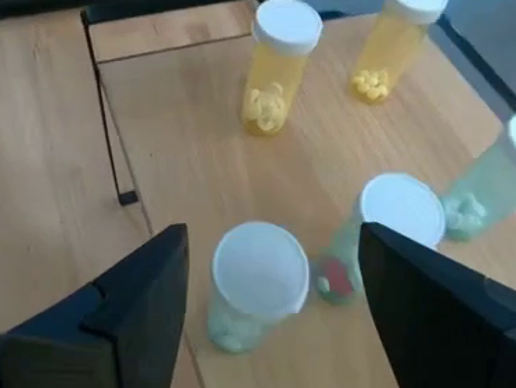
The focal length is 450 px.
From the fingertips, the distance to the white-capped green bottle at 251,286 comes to 1.6 centimeters.
